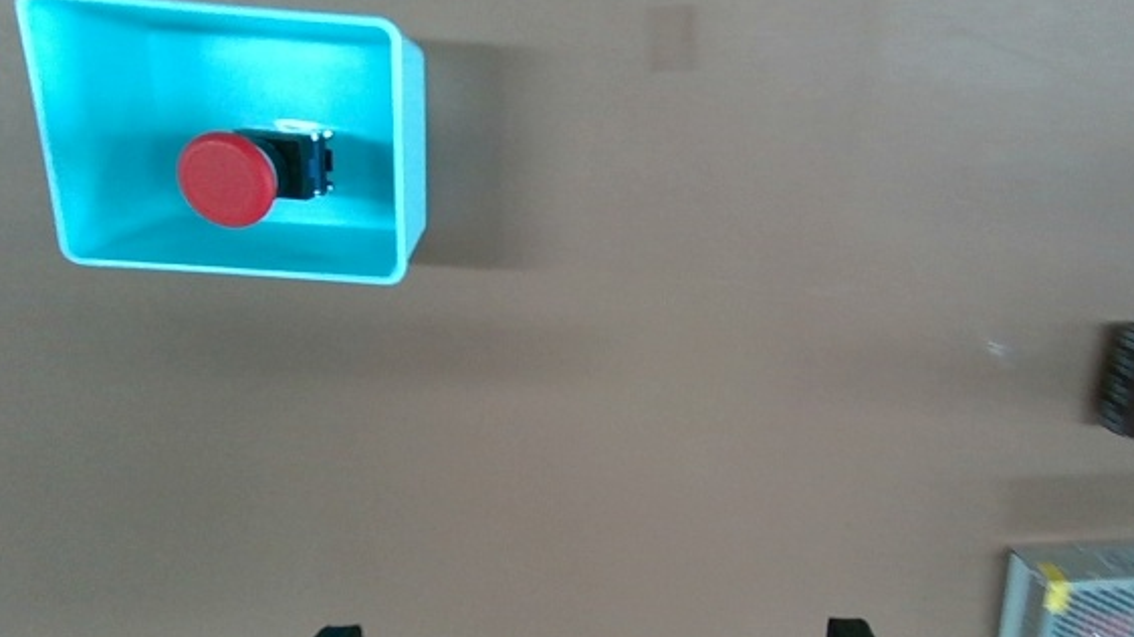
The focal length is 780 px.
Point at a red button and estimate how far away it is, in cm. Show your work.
Location: (224, 170)
Opposite edges: (180, 179), (275, 179)
Span in pixels = 275 − 180 = 95 px
Real span ≈ 3.7 cm
Depth = focal length × real span ÷ span in pixels = 780 × 3.7 ÷ 95 = 30.4 cm
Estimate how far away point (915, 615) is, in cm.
49.4
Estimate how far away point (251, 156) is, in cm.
30.9
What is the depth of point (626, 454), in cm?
44.8
